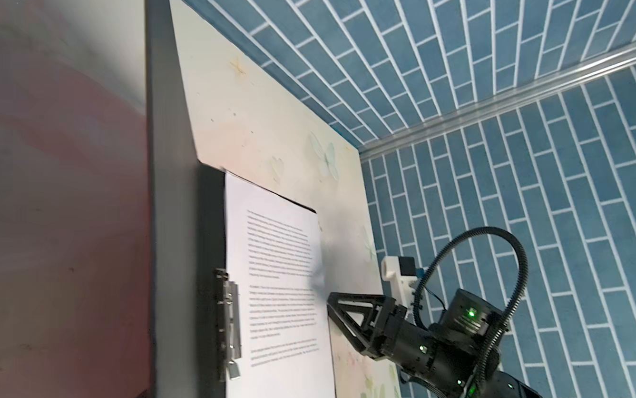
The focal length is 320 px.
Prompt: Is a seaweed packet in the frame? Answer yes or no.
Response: no

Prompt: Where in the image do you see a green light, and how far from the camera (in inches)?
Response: (472, 311), 14.9 inches

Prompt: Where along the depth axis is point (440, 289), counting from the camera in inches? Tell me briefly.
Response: Approximately 30.1 inches.

